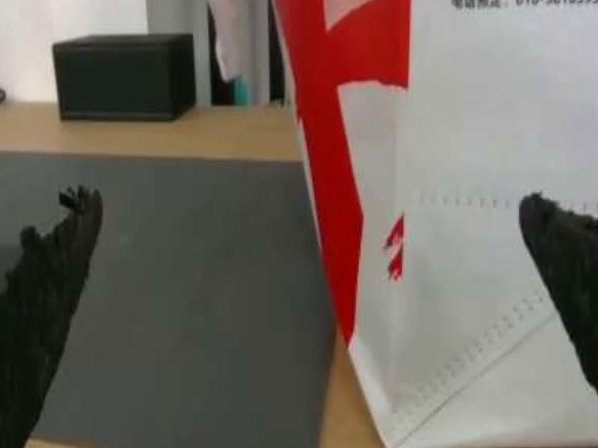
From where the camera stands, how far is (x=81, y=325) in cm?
36.0

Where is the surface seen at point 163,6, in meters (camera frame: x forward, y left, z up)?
(0.929, 0.257, 0.310)

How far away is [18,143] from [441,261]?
2.239 feet

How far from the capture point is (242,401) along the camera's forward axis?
0.990 ft

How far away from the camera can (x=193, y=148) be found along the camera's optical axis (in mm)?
691

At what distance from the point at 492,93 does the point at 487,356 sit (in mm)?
94

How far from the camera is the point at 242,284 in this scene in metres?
0.407

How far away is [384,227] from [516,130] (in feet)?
0.216

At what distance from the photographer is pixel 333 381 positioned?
31.3cm

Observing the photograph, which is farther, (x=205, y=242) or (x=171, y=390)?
(x=205, y=242)

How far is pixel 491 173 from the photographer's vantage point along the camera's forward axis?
229 millimetres

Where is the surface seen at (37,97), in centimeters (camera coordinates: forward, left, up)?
(94.2, 51.1, 18.5)

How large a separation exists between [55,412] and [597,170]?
0.987ft

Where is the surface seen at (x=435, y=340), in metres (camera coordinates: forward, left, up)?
(0.247, -0.066, -0.042)

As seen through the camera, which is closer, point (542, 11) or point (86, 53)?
point (542, 11)

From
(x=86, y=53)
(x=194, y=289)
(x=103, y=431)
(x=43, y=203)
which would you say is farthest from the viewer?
(x=86, y=53)

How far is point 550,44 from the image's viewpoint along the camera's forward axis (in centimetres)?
21.6

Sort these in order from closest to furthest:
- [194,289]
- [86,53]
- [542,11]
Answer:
[542,11] → [194,289] → [86,53]

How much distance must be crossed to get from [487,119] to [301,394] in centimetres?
16.1

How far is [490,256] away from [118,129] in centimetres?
66.0

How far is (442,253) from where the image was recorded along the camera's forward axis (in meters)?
0.239

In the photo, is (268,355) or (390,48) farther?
(268,355)

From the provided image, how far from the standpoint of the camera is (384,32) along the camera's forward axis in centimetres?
22.2
